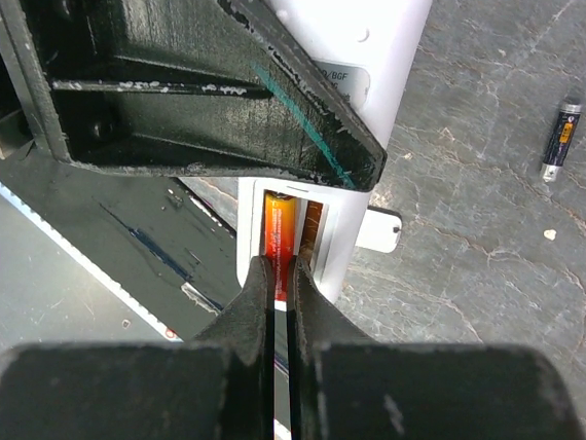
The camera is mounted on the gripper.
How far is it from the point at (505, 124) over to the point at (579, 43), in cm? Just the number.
5.0
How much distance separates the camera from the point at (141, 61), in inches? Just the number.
3.8
